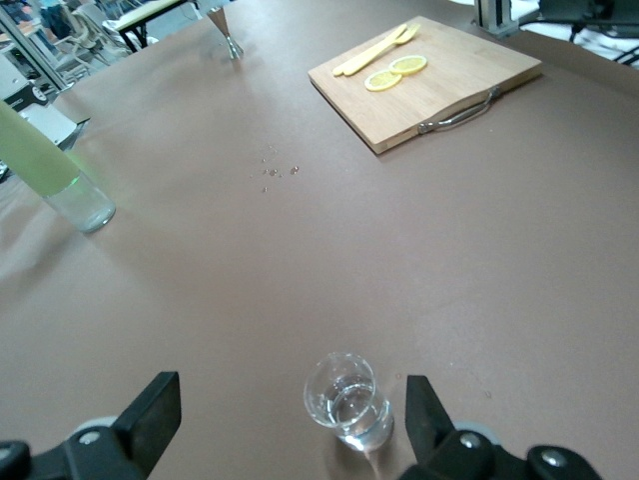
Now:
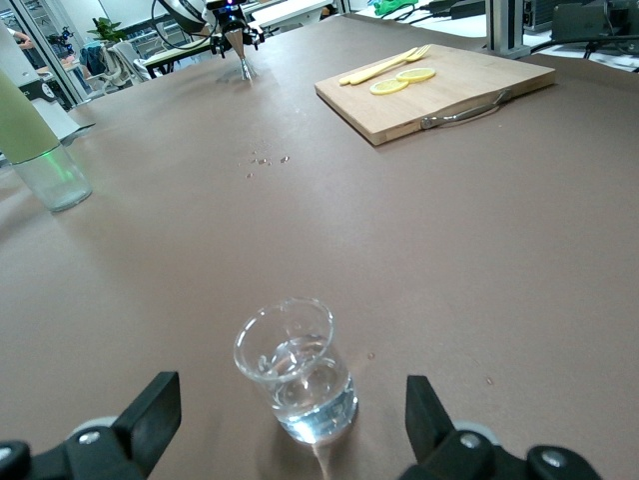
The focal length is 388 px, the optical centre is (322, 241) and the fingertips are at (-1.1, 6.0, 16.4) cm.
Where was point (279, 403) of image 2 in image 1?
[333, 421]
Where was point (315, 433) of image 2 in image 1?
[363, 441]
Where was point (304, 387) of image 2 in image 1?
[351, 408]
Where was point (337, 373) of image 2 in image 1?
[376, 396]
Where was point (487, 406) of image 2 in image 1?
[489, 417]
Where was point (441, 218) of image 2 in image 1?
[444, 238]
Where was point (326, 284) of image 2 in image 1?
[353, 310]
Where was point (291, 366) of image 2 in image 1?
[338, 393]
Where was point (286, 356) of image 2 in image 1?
[336, 389]
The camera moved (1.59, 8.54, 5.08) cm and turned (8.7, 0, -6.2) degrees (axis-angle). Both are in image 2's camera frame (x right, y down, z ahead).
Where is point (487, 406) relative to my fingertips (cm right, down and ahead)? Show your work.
Same point in image 1: (489, 417)
Lens distortion: small
With the camera's turn undone = (489, 417) rotated by (-8.7, 0, 6.2) degrees = (479, 513)
Shift in y = 513 − 406 = 107 px
Pixels from centre = 513 − 241 = 272 px
Depth = (focal length × move down − pixels from centre × move ahead) ÷ shift = (388 × 8.54 − 272 × 5.08) ÷ 107 = (3313.52 − 1381.76) ÷ 107 = 1931.76 ÷ 107 = 18.1 cm
Right of the camera ≈ 7.8 cm
Down from the camera ≈ 7.7 cm
From the fingertips = (right, down, depth) − fingertips = (7.8, 7.7, 18.1) − (-1.1, 6.0, 16.4) = (8.9, 1.7, 1.7) cm
Would the fingertips close on that exact spot? no
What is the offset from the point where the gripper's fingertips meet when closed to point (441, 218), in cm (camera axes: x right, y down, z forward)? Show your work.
Same point in image 1: (444, 238)
Lens distortion: small
With the camera's turn undone = (444, 238) rotated by (-8.7, 0, 6.2) degrees = (442, 311)
Shift in y = 311 − 218 = 93 px
Pixels from centre = 311 − 241 = 70 px
Depth = (focal length × move down − pixels from centre × move ahead) ÷ shift = (388 × 8.54 − 70 × 5.08) ÷ 93 = (3313.52 − 355.6) ÷ 93 = 2957.92 ÷ 93 = 31.8 cm
Right of the camera = (x − centre x) × depth ÷ focal length = (441 − 322) × 31.8 ÷ 388 = 9.8 cm
Down from the camera = (y − centre y) × depth ÷ focal length = (218 − 241) × 31.8 ÷ 388 = -1.9 cm
From the fingertips = (right, down, depth) − fingertips = (9.8, -1.9, 31.8) − (-1.1, 6.0, 16.4) = (10.9, -7.9, 15.4) cm
Would the fingertips close on that exact spot? no
